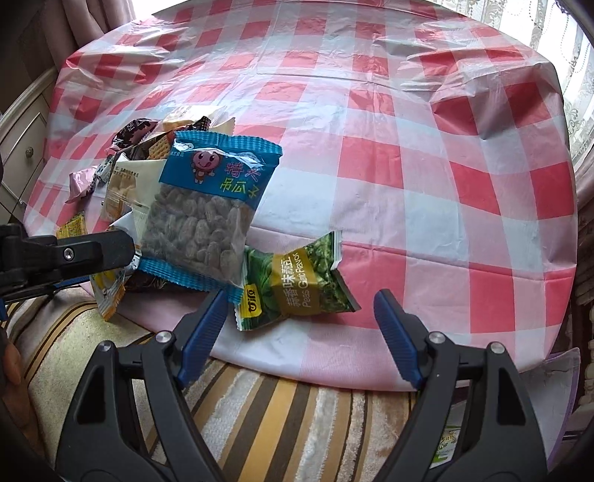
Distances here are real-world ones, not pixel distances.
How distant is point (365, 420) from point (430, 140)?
251mm

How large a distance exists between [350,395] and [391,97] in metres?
0.31

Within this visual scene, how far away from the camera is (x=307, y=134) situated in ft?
0.66

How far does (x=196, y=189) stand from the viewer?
122 millimetres

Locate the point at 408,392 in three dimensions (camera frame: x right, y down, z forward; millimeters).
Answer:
(71, 99, 111)

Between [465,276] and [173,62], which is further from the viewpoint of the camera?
[173,62]

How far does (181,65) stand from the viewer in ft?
1.07

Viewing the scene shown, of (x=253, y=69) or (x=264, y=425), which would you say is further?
(x=253, y=69)

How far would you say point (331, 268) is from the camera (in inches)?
4.71

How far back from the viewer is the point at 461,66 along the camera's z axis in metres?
0.18

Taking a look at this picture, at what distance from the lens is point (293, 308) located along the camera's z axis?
125mm

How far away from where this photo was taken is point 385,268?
14.1cm

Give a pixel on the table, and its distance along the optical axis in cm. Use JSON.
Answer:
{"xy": [372, 148], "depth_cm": 19.1}

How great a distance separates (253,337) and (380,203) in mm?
127

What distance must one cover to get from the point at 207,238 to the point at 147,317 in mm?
76

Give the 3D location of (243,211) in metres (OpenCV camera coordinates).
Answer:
(-0.029, -0.016, 0.122)

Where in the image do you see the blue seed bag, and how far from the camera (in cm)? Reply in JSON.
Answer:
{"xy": [208, 207], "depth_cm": 11.9}

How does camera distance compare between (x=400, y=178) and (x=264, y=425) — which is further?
(x=400, y=178)

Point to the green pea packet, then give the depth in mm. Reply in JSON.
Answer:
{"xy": [297, 283], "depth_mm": 117}

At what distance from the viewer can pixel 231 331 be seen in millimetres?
125
